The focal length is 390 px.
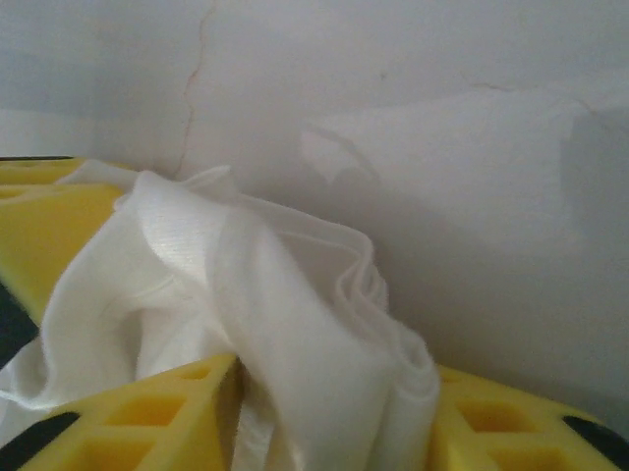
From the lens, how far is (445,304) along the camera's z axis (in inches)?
3.39

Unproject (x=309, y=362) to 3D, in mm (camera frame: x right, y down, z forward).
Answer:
(-1, 22, 67)

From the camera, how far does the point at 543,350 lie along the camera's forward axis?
0.246 feet

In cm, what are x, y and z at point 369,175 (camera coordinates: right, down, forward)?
(1.4, -1.5, 9.4)

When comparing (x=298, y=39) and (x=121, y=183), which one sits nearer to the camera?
(x=298, y=39)

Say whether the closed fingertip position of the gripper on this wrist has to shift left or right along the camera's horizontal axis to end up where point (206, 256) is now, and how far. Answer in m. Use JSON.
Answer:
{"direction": "left", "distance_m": 0.022}

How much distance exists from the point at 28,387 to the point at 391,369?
0.098 meters

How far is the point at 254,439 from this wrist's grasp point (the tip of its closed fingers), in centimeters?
2.1

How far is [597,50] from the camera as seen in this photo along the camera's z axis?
64 millimetres

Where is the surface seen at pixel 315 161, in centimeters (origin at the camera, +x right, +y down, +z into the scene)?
(0.1, -2.0, 10.3)

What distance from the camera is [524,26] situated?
2.76 inches

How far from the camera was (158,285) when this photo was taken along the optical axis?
9.7cm

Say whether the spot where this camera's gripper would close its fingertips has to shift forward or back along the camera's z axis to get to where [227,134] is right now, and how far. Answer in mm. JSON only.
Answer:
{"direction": "forward", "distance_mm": 29}

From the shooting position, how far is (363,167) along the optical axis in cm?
9.4

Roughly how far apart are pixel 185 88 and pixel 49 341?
0.291ft

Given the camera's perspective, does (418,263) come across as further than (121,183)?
No

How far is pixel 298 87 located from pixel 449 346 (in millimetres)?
75

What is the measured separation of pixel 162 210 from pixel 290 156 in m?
0.040

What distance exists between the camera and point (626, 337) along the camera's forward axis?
6.7 centimetres

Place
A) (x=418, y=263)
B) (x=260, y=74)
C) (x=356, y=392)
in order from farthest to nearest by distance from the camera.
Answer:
1. (x=260, y=74)
2. (x=418, y=263)
3. (x=356, y=392)

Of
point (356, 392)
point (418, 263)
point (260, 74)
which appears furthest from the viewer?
point (260, 74)

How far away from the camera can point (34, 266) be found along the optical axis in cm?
9.5

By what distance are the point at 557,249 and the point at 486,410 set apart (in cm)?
3.3

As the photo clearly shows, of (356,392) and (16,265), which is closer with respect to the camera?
(356,392)

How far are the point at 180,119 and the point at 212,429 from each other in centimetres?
10.7

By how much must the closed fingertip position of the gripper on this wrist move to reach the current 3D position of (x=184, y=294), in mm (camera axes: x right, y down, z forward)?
(-33, -19, 1)

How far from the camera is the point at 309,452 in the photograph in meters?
0.065
